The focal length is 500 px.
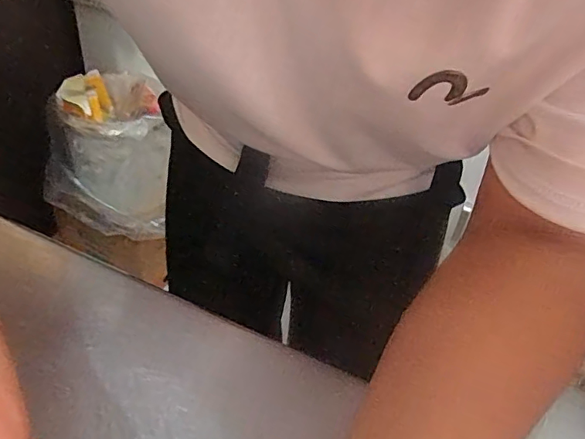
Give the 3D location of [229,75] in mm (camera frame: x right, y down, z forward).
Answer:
(-40, -91, 313)

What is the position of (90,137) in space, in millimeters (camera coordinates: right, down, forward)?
(-433, -176, 1065)

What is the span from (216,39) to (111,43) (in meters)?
1.06

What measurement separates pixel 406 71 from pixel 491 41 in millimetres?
38

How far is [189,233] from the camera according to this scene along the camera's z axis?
0.54m

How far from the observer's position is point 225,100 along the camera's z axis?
0.35 meters

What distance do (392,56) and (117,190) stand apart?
0.96 meters

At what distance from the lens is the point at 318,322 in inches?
18.63

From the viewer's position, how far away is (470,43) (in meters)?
0.21

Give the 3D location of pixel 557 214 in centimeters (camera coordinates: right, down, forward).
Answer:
(12.7, -0.2, 23.9)

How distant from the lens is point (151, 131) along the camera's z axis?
1.07 metres

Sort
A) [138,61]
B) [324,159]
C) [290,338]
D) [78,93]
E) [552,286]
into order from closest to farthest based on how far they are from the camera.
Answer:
[552,286] < [324,159] < [290,338] < [78,93] < [138,61]

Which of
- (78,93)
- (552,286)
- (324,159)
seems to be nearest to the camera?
(552,286)

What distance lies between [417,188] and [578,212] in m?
0.23

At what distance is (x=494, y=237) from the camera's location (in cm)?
25.5

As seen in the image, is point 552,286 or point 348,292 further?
point 348,292

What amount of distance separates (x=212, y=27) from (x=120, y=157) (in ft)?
2.88

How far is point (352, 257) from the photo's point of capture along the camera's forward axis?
487 millimetres

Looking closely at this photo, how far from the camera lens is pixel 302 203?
1.675 ft

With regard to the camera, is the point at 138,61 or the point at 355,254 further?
the point at 138,61

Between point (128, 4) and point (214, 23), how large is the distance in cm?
5.8

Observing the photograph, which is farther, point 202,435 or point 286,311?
point 286,311

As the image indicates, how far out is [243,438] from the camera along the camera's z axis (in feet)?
0.79
